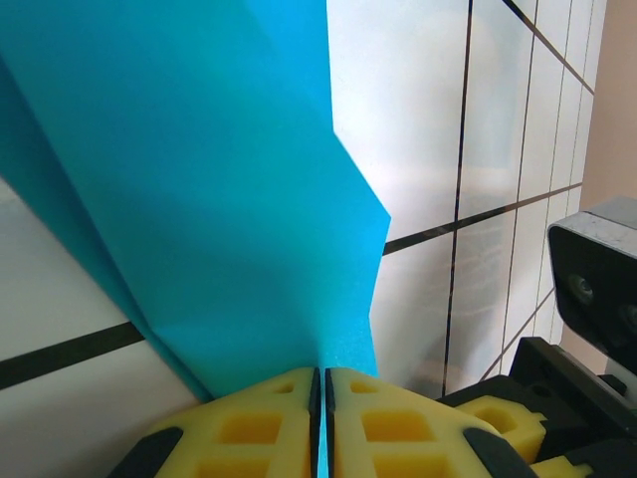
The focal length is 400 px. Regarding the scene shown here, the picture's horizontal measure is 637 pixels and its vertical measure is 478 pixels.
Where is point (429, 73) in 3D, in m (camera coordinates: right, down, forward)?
(0.038, -0.057, 0.133)

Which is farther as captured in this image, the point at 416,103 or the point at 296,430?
the point at 416,103

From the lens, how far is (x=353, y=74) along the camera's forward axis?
0.10 m

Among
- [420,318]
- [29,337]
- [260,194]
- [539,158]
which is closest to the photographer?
[29,337]

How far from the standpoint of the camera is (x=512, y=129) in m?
0.21

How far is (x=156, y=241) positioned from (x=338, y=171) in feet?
0.15

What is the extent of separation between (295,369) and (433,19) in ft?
0.39

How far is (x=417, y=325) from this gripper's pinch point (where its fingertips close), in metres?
0.07

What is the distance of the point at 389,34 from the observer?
0.11 meters

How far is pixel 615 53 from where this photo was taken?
0.47 meters

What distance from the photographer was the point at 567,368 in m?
0.14

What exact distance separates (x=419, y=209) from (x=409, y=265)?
0.066 feet

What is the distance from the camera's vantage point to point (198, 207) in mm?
67

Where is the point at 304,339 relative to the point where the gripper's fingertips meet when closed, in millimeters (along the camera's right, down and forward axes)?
(-4, -12, -4)

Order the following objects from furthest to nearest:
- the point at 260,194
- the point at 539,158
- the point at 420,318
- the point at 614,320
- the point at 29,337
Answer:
1. the point at 539,158
2. the point at 420,318
3. the point at 614,320
4. the point at 260,194
5. the point at 29,337

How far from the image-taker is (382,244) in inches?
4.40

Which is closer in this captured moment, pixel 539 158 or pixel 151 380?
pixel 151 380

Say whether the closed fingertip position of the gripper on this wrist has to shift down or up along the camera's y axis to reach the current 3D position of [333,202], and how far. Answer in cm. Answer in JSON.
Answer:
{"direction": "up", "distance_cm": 4.3}

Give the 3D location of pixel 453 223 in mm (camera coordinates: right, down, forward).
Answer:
(58, -8, 166)

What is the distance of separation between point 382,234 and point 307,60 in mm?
50

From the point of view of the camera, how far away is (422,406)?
71 millimetres

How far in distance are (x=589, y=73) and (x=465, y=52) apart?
0.35 metres

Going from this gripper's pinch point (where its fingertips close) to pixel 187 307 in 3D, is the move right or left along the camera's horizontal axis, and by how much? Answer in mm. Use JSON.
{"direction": "left", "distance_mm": 24}

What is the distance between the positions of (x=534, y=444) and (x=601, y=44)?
53.1 cm

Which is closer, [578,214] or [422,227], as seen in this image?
[578,214]

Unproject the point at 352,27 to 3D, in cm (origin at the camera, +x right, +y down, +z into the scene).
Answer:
(0.9, -5.4, 9.8)

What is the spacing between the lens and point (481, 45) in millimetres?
164
